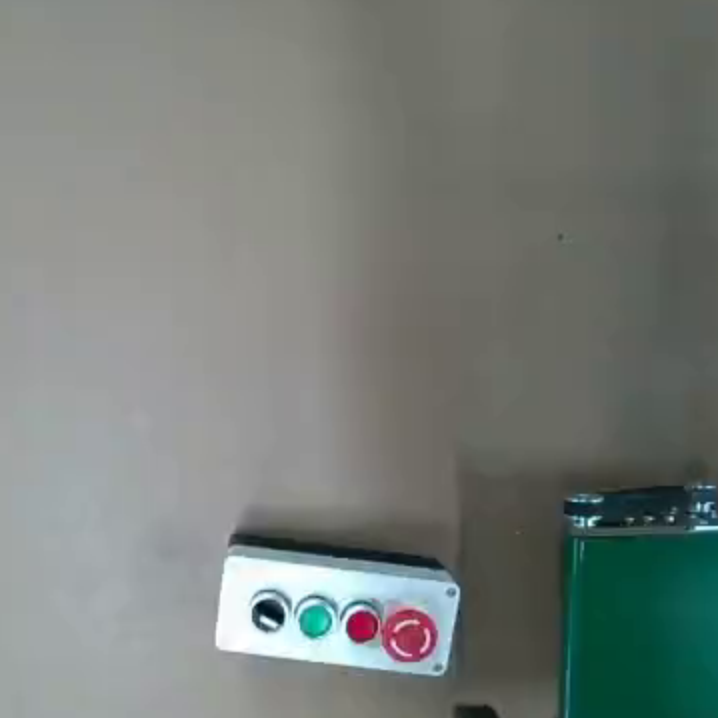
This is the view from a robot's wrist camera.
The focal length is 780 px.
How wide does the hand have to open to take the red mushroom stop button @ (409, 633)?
About 3.8 centimeters
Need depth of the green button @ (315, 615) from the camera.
About 54.7 centimeters
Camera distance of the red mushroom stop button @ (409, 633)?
About 54.0 centimeters
